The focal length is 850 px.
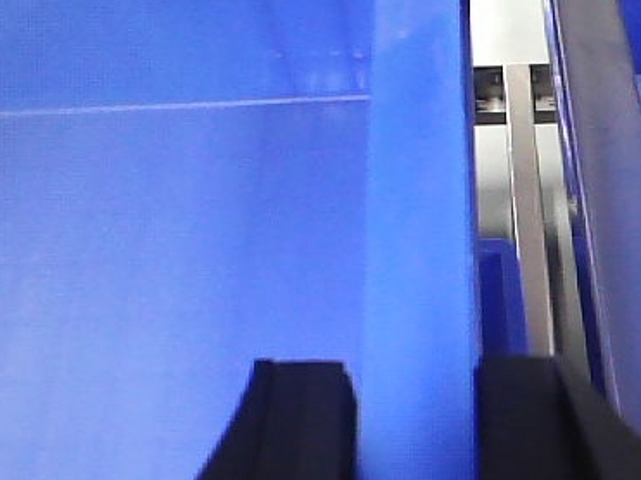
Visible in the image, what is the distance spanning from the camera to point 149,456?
0.938 ft

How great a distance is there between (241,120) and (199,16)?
0.05 m

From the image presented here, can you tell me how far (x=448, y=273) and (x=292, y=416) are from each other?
1.42 inches

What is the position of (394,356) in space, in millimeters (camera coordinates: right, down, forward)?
(10, 16, 117)

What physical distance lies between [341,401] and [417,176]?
0.165 ft

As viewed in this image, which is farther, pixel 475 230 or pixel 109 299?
pixel 109 299

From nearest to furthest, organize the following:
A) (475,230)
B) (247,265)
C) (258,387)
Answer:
(258,387), (475,230), (247,265)

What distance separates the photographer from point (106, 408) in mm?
297

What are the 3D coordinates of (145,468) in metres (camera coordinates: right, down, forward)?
(-0.054, 0.072, 0.284)

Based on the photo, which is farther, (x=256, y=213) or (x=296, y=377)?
(x=256, y=213)

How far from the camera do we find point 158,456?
0.937 feet

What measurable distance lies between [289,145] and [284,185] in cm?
1.8

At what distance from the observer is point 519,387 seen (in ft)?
0.34

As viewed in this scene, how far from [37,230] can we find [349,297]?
0.399 ft

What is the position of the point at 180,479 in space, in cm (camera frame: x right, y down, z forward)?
(-4.4, 7.5, 28.4)

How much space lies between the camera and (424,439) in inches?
4.14

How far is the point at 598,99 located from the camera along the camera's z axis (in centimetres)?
40.5

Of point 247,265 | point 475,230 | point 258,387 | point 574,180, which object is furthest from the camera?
point 574,180

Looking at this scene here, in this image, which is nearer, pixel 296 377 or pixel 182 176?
pixel 296 377

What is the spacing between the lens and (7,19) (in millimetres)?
312

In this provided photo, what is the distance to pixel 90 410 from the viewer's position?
29.8cm

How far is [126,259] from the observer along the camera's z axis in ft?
1.05

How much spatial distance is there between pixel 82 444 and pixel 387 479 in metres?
0.21
